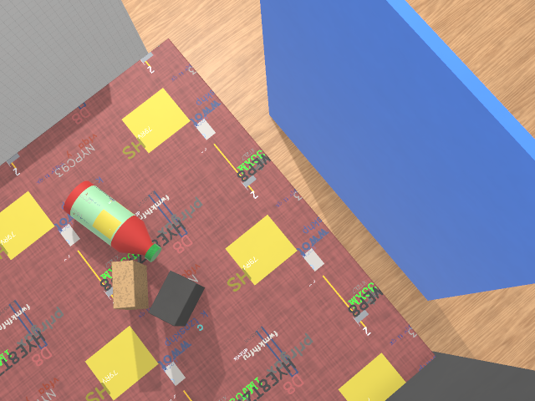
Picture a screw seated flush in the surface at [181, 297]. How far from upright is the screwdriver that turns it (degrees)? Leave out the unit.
1
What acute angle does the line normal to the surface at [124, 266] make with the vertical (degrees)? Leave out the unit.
0
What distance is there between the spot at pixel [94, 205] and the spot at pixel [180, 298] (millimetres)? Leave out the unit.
229
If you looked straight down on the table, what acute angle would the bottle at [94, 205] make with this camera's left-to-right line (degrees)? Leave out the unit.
36
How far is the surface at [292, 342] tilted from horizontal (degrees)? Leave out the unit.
0
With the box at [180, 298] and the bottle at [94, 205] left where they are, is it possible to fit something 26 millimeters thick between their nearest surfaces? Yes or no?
Yes
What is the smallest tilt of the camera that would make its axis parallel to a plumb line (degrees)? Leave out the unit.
11
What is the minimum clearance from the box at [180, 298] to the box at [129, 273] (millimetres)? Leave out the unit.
24
